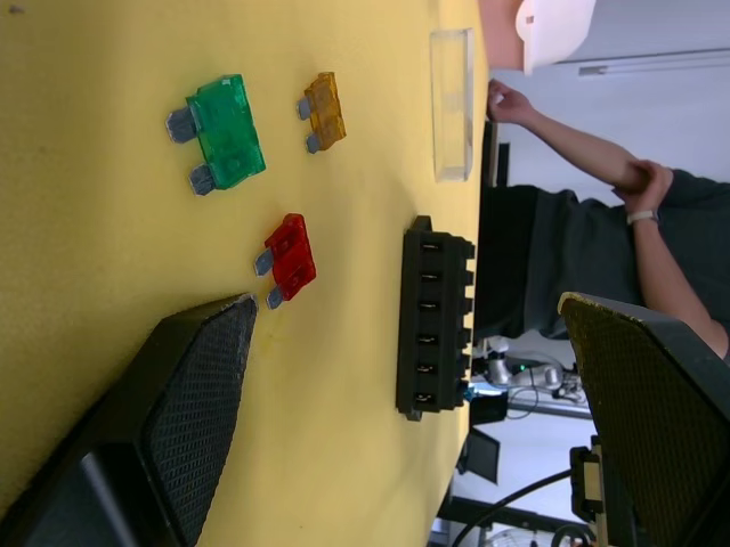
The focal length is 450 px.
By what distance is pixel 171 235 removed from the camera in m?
0.08

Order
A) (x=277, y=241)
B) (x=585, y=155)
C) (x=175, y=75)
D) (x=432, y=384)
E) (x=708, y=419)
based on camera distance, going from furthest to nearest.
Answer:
(x=585, y=155), (x=432, y=384), (x=277, y=241), (x=175, y=75), (x=708, y=419)

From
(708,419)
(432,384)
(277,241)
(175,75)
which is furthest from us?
(432,384)

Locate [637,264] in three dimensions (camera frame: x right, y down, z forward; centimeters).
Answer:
(53.8, -1.0, 88.2)

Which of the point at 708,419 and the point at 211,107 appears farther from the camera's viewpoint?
the point at 211,107

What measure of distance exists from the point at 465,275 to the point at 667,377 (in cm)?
17.8

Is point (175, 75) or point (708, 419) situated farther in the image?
point (175, 75)

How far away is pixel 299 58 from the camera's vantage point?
0.388ft

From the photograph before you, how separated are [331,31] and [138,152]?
0.288 feet

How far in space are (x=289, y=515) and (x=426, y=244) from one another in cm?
14.8

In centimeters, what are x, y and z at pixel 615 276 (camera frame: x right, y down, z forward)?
(50.1, 1.2, 89.4)

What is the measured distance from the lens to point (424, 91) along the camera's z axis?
0.26 meters

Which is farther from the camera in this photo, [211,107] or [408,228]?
[408,228]

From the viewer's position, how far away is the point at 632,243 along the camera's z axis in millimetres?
892

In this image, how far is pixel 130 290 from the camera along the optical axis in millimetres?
71

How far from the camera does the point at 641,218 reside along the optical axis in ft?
2.91

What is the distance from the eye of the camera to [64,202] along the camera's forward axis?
0.198ft

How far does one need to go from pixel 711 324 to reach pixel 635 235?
0.21m

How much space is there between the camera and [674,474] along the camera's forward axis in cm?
6.3

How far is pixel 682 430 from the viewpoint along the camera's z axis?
61mm

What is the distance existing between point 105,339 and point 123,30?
47mm

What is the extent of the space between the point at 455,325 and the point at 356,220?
9.6cm

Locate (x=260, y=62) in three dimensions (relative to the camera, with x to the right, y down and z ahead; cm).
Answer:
(-2.4, -4.8, 10.2)
